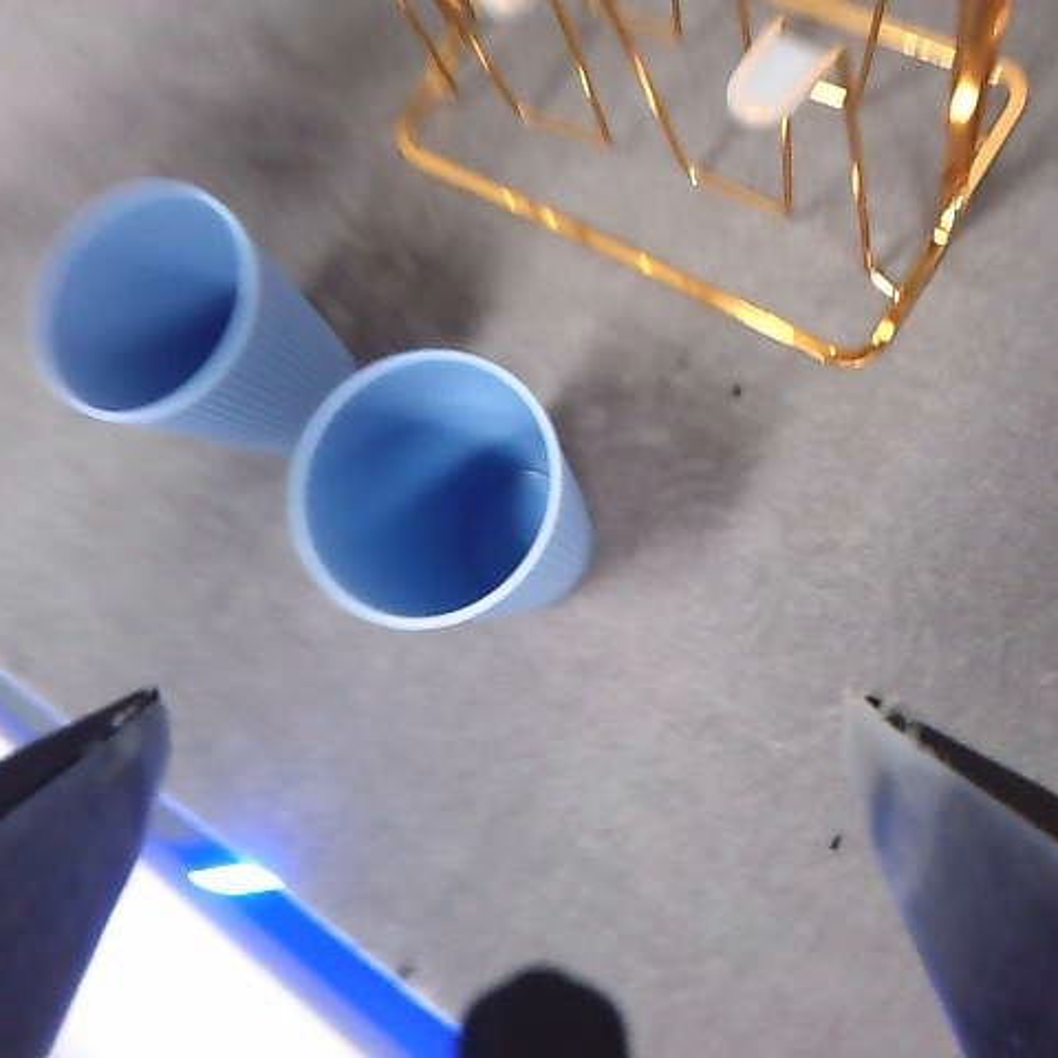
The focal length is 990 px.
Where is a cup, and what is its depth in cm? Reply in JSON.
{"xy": [175, 329], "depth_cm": 38.9}
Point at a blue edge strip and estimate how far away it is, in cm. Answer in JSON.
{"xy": [386, 1019], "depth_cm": 36.9}
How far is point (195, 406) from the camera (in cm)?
32.4
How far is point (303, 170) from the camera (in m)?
0.440
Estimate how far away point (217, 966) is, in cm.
10.5
